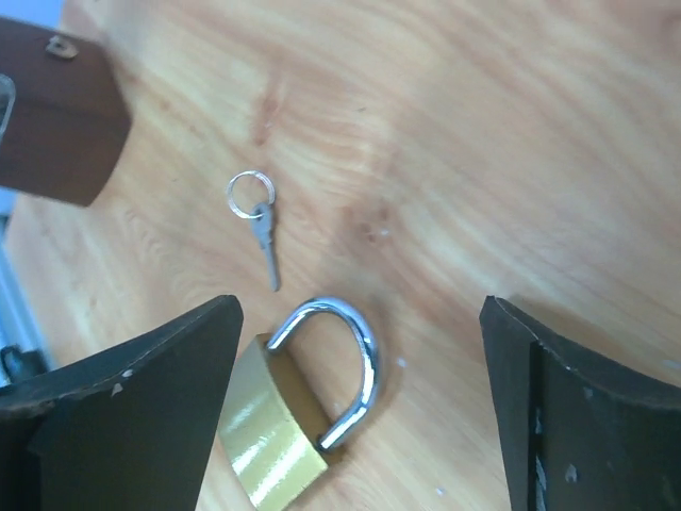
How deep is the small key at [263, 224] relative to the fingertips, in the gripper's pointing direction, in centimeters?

Something like 7.3 cm.

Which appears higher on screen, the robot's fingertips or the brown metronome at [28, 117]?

In the 2D image, the brown metronome at [28, 117] appears higher than the robot's fingertips.

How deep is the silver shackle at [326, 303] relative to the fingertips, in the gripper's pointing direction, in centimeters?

Something like 2.5 cm.

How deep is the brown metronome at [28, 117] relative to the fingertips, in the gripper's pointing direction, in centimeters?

Something like 16.2 cm.

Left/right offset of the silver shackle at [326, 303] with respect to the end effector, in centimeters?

It comes to 1.4 cm left.

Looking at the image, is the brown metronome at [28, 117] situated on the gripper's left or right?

Easy: left.

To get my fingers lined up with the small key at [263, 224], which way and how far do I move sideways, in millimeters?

My estimate is 48 mm left.

